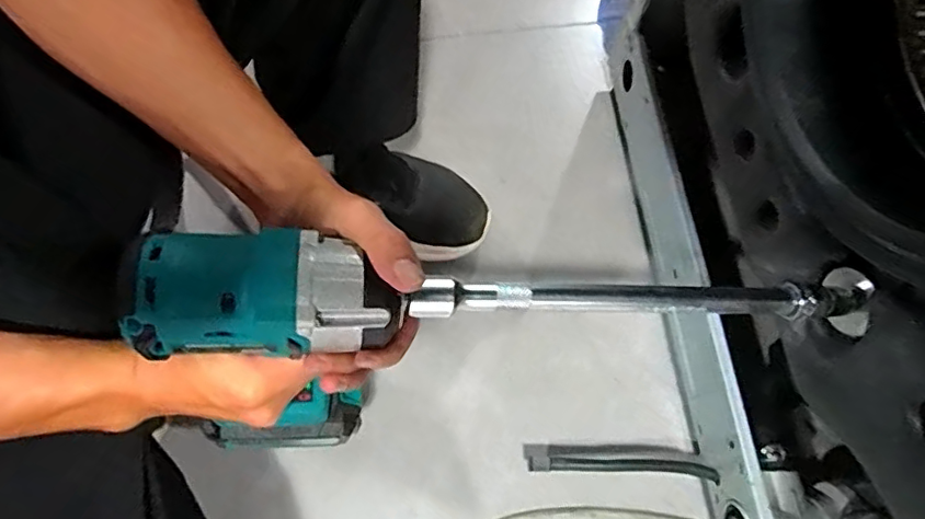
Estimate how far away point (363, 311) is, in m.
0.339
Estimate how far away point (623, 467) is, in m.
0.537
